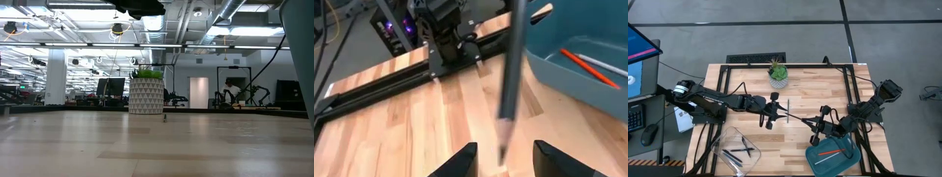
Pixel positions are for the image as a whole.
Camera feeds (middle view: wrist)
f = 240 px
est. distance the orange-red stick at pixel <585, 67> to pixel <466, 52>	265 mm.
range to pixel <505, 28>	615 mm.
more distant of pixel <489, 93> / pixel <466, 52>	Pixel <466, 52>.
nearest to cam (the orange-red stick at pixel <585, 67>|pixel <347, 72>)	The orange-red stick at pixel <585, 67>.
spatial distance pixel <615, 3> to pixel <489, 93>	276 mm.
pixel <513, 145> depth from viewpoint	376 mm.
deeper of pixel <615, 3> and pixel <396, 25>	Pixel <396, 25>.
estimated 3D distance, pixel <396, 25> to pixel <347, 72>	1444 mm.
